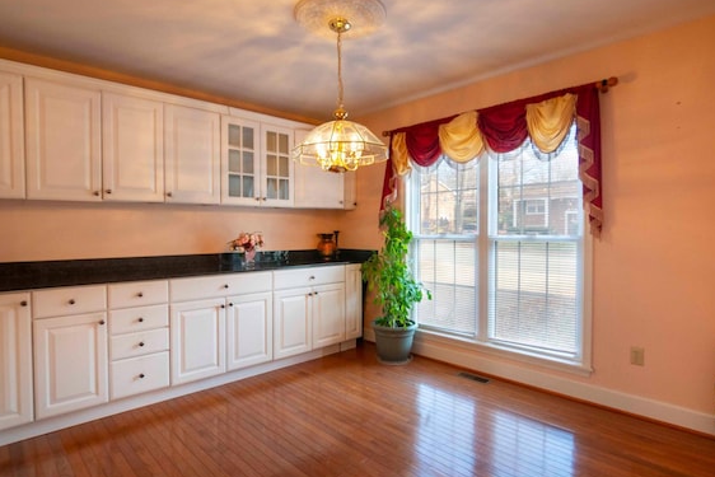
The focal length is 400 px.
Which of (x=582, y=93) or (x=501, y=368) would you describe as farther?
(x=501, y=368)

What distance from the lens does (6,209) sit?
269cm

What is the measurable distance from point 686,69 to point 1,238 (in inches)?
181

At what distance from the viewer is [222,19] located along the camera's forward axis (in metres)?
2.39

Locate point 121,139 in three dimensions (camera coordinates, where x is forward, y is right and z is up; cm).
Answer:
(292, -177, 74)

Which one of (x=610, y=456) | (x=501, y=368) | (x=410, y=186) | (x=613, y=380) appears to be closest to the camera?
(x=610, y=456)

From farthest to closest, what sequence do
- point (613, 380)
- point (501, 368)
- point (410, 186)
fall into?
1. point (410, 186)
2. point (501, 368)
3. point (613, 380)

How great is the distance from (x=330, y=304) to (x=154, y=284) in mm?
1694

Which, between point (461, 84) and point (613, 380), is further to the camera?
point (461, 84)

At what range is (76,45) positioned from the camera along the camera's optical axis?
8.76 feet

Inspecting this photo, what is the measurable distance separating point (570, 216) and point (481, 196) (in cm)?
74

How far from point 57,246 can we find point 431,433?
2943 millimetres

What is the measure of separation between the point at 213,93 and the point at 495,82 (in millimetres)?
2535

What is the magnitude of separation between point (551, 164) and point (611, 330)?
126cm

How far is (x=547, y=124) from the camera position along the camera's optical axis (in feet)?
9.77

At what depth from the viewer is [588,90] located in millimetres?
2815

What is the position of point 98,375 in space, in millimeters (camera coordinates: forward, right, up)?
(2590, -1719, -911)

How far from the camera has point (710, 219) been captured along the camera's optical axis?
2457mm

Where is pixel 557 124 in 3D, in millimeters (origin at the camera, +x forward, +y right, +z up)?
(2923, 1448, 830)

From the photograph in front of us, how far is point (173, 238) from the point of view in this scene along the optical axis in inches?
137

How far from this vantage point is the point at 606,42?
278cm

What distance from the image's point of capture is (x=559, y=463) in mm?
2178
